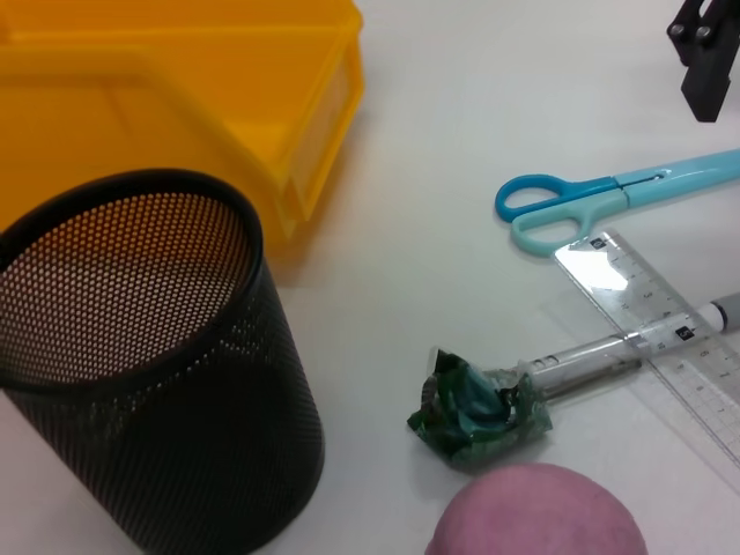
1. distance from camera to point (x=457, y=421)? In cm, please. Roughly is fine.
24 centimeters
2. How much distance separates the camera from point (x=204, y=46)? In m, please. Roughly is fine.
0.38 meters
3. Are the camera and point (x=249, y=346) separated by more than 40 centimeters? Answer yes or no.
No
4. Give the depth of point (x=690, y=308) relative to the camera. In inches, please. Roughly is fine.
11 inches
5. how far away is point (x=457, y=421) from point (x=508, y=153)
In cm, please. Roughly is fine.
18 centimeters
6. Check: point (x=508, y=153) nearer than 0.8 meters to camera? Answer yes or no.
Yes
